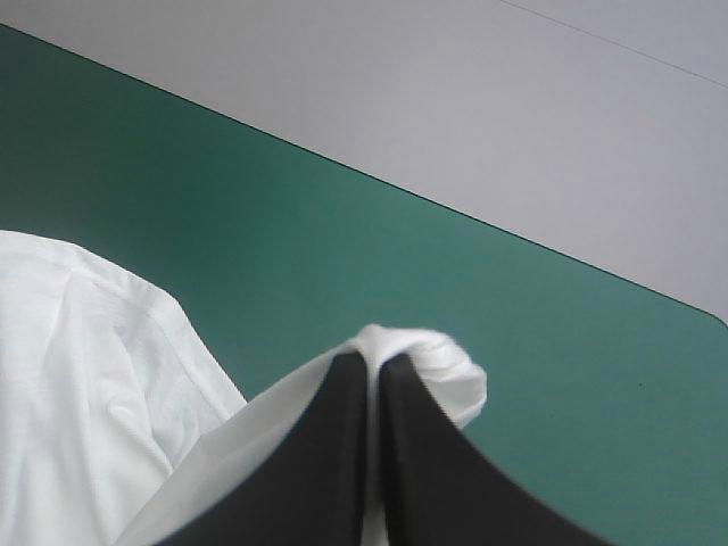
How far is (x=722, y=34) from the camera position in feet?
2.728

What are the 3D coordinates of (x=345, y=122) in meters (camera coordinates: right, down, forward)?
(-0.019, -0.136, 0.614)

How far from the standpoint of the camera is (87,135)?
0.547 meters

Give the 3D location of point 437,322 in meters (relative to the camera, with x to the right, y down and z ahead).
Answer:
(0.066, 0.068, 0.501)

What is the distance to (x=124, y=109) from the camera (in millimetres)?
572

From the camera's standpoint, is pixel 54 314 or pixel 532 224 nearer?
pixel 54 314

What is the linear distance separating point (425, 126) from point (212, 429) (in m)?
0.390

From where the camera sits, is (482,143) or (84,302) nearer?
(84,302)

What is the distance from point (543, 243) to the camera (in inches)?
22.45

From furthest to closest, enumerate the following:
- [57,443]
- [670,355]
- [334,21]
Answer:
[334,21] → [670,355] → [57,443]

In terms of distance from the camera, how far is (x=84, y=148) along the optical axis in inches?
21.19

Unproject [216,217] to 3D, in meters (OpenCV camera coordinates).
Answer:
(-0.135, -0.027, 0.521)

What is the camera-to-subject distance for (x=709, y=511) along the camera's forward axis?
1.480ft

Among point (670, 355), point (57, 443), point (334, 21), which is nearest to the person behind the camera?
point (57, 443)

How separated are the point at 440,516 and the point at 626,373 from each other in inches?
19.73

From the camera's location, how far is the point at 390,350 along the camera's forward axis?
4.71 inches

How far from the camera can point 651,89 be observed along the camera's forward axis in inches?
28.81

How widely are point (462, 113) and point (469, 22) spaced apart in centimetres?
16.7

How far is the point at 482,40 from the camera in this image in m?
0.726

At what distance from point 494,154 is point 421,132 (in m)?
0.084

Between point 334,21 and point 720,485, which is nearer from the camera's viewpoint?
point 720,485

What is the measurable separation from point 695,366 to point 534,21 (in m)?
0.488

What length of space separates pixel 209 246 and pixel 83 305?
11.2 cm
